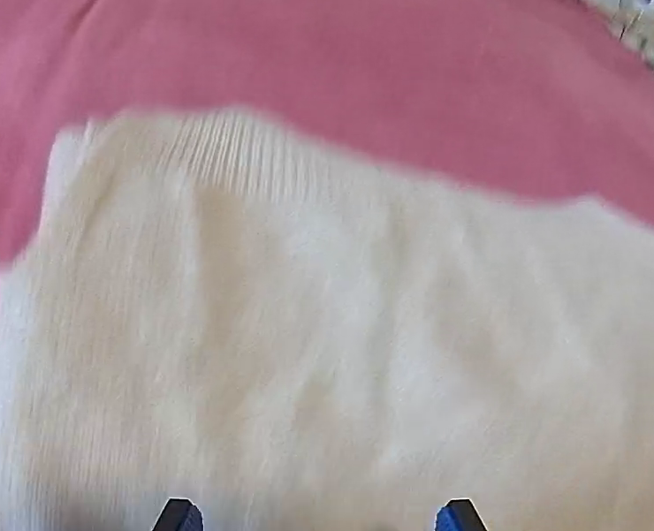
1. Quick one: depth of pixel <461, 299>?
Looks like 23.6 cm.
2. Check whether the distance from the camera to pixel <511, 13> exceeds 60 cm. Yes or no?
yes
3. Relative to the camera, is pixel <174, 177> nearer than pixel <418, 478>? Yes or no?
no
4. Which of the two, pixel <650, 73> or pixel <330, 81>, is further from the camera?
Pixel <650, 73> is further away.
5. How far is pixel <402, 299> from where the picture was taken?
I'd estimate 22.8 cm.
6. How far is pixel <461, 299> located from pixel <174, 177>?
Best guess: 13.7 cm.
